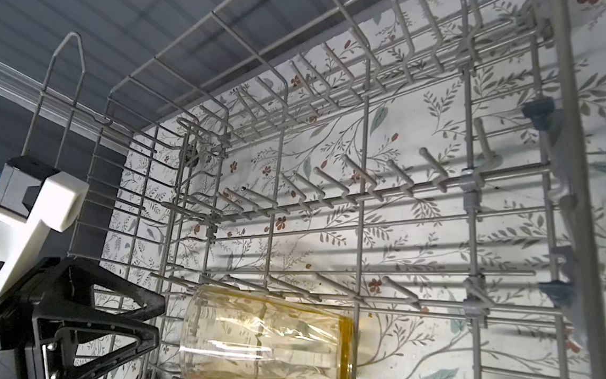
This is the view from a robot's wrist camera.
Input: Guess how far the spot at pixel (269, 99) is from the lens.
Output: ~52.3 centimeters
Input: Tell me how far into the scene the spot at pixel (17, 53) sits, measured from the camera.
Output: ~62.9 centimeters
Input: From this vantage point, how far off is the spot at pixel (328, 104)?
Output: ~44.8 centimeters
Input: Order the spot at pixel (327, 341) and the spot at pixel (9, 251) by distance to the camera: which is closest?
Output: the spot at pixel (9, 251)
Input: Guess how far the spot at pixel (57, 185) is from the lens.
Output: ~20.8 centimeters
